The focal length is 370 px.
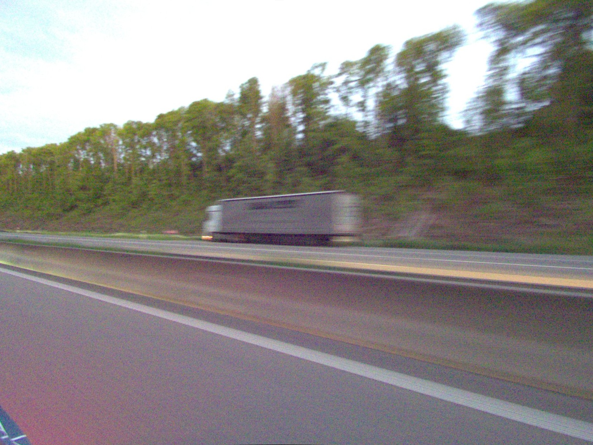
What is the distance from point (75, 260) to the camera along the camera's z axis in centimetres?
1033

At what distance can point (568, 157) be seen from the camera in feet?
132

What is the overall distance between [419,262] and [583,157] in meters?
33.6

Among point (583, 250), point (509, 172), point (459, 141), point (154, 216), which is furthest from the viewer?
point (154, 216)

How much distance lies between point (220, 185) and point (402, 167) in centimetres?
3492

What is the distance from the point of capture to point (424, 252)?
75.3ft

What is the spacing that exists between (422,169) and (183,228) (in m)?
40.3

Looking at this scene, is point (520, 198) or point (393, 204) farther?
point (393, 204)

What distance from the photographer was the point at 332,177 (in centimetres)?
6331

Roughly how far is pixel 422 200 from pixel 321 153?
23.6 meters

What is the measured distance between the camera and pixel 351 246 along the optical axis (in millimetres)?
30305

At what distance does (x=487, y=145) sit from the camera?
2029 inches

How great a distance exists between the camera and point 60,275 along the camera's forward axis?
34.5 feet

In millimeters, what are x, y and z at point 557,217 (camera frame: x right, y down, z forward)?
(23349, -473, 34024)

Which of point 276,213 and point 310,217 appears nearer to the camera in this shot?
point 310,217

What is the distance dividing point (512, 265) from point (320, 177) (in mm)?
48208

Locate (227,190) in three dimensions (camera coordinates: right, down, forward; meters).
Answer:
(-13.81, -6.25, 73.54)

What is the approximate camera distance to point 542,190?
3919 cm

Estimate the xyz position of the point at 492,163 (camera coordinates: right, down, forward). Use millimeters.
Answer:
(22941, -6699, 44318)

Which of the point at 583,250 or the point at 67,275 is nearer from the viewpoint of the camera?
the point at 67,275

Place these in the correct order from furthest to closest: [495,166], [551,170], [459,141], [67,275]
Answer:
[459,141]
[495,166]
[551,170]
[67,275]

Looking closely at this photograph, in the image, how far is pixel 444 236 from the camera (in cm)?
3618

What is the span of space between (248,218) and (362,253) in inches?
535
